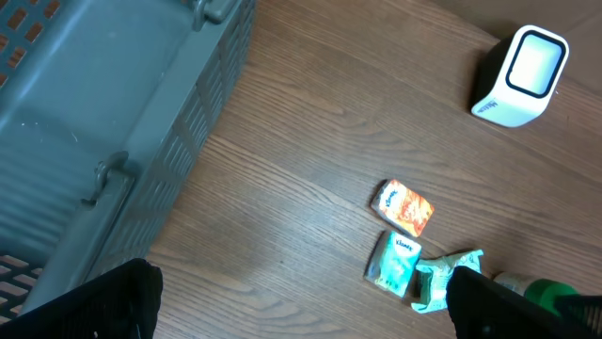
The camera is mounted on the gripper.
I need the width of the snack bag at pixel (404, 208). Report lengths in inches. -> About 2.1 inches across.
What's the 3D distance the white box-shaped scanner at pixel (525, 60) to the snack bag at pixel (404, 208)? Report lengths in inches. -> Roughly 10.9 inches.
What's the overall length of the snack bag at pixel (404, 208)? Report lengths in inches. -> close to 3.1 inches
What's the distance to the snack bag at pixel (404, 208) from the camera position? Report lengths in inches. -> It's 16.6 inches away.
